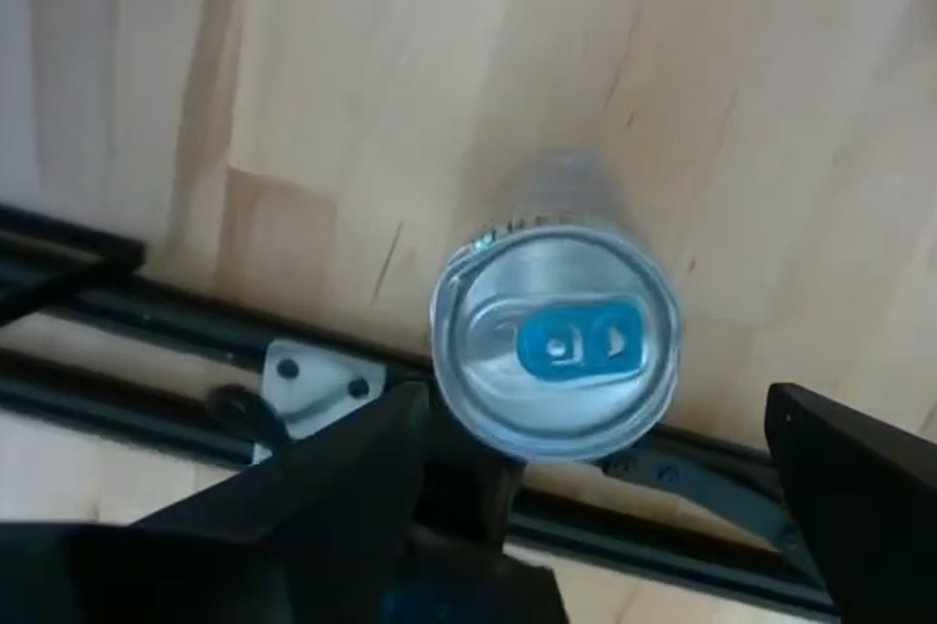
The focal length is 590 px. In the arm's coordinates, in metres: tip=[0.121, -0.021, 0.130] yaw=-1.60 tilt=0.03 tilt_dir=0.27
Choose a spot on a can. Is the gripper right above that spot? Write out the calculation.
Can: at (554, 300)
Going straight down, the gripper lands at: (591, 381)
Error right in the image ≈ -0.007 m
Error up in the image ≈ 0.017 m
Image right, in the arm's axes = (cos(yaw), sin(yaw)) = (cos(-1.60), sin(-1.60)) = (-0.029, -1.000)
Image up, in the arm's axes = (-sin(yaw), cos(yaw)) = (1.000, -0.029)
Move = error right · image right + error up · image up = -0.007 · (-0.029, -1.000) + 0.017 · (1.000, -0.029) = (0.017, 0.007) m
New position = tip + move = (0.121, -0.021) + (0.017, 0.007) = (0.138, -0.014) m
Length of the move = √(0.017² + 0.007²) = 0.018 m
Lined up (within 0.02 m)? 0.018 < 0.02, so yes
